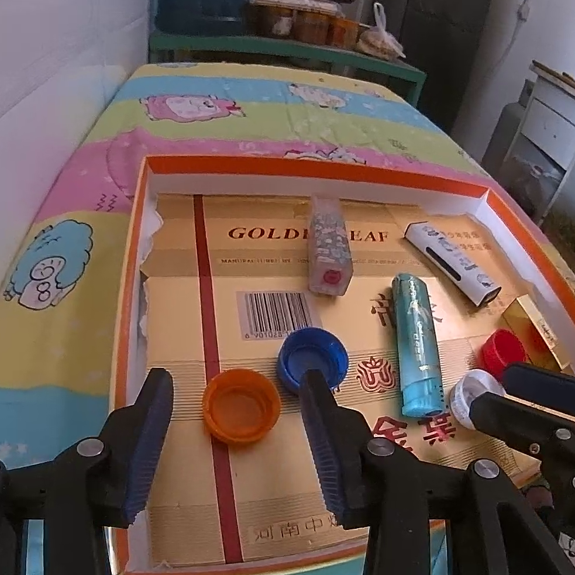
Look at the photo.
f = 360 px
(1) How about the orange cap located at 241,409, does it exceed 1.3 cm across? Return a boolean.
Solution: True
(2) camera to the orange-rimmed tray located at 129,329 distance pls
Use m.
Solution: 0.145 m.
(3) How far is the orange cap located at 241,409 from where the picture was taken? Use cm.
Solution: 14.1 cm.
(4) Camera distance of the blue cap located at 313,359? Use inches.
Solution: 6.1 in.
